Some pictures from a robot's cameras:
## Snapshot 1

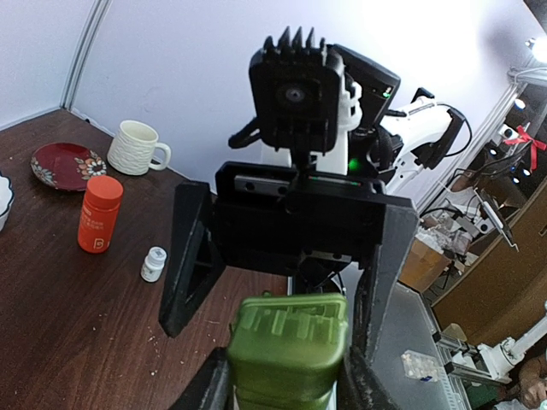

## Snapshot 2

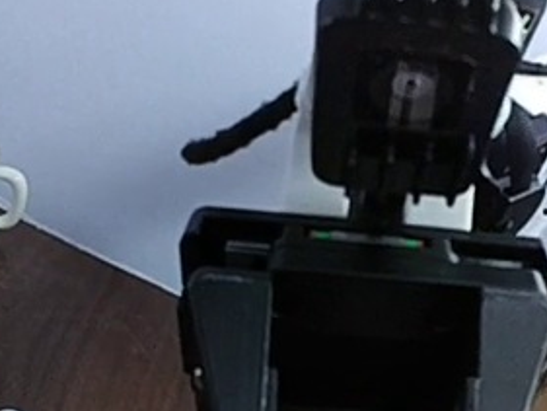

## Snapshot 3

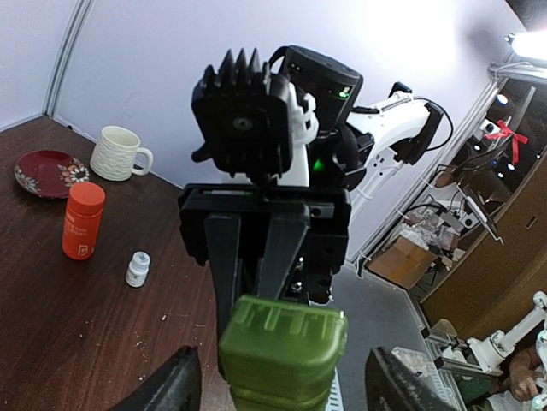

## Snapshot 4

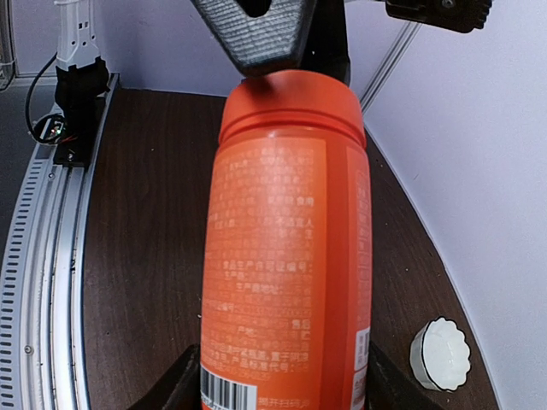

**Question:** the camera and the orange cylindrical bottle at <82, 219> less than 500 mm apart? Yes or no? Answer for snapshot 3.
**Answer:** yes

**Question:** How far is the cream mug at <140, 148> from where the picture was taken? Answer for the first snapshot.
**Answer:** 524 mm

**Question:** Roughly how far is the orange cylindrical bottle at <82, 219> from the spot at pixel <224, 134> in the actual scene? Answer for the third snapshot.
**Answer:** 318 mm

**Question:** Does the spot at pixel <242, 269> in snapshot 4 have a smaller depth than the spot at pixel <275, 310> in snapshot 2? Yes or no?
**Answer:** yes

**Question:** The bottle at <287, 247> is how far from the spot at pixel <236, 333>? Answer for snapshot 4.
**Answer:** 24 mm

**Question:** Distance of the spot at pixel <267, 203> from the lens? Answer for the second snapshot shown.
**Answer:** 732 mm

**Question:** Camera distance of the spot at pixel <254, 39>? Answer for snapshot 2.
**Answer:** 671 mm

